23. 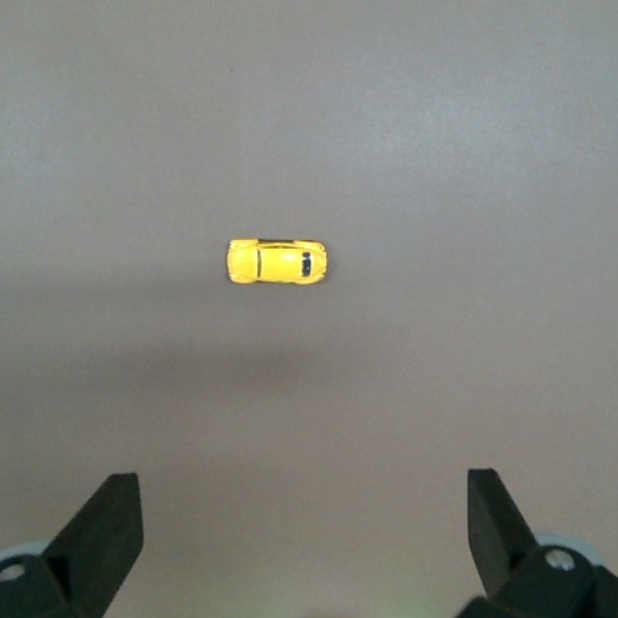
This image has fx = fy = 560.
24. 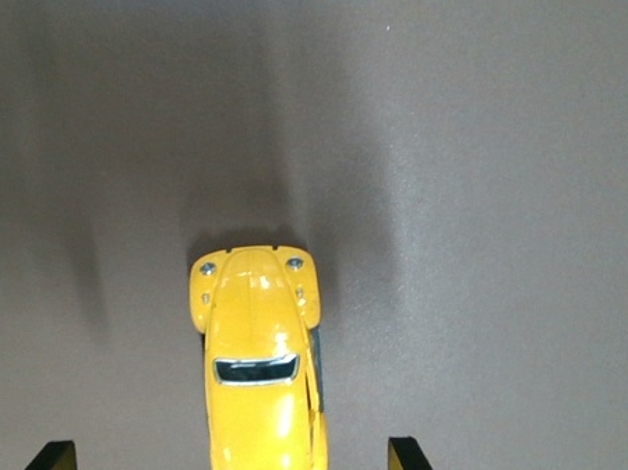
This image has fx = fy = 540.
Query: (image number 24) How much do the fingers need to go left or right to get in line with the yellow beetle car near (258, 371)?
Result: For the yellow beetle car near (258, 371): 0.007 m to the right.
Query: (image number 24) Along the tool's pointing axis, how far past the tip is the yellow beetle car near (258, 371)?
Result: Around 0.011 m forward.
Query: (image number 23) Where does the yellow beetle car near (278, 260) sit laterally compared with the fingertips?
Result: Something like 0.051 m to the left.
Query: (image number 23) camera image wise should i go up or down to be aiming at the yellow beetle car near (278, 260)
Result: Nudge it up.
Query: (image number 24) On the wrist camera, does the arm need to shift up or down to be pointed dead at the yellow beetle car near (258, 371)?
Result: I'd say up.
